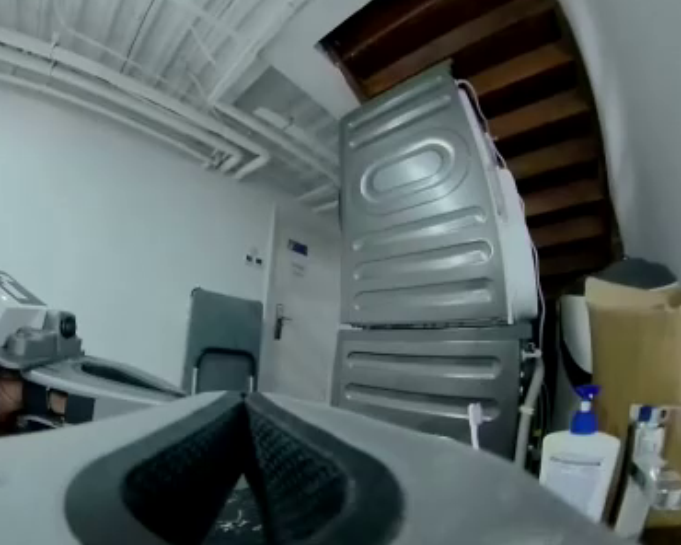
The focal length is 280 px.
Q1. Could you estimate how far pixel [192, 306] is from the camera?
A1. Approx. 171 cm.

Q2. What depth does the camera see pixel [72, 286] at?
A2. Approx. 119 cm.

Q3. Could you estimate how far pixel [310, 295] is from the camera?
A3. Approx. 306 cm.

